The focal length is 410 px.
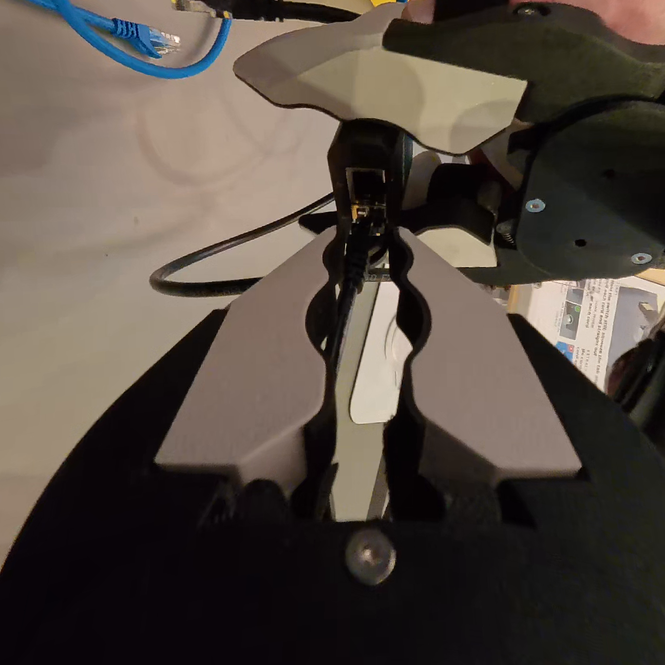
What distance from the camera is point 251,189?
0.327 metres

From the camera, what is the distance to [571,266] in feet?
0.475

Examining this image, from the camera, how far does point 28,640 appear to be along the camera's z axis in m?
0.055

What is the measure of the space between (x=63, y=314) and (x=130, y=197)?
78 millimetres

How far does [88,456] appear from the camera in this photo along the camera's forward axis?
0.072 meters

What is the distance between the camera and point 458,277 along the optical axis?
0.340ft

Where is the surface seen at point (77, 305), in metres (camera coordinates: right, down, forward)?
(-0.146, -0.020, 0.255)

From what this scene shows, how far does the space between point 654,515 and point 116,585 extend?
2.74 inches

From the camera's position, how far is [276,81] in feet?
0.395

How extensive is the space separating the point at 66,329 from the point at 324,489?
0.571 ft

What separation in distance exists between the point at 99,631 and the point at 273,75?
13.2 cm

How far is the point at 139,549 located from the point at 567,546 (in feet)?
0.178

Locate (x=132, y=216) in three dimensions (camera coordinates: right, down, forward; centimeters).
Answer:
(-12.4, -7.6, 26.3)

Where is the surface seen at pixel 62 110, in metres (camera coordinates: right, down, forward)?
(-0.144, -0.122, 0.220)

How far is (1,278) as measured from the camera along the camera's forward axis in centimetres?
22.4

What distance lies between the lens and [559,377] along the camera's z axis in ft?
0.254

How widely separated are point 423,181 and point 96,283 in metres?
0.203

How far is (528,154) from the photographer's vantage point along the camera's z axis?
4.54 inches
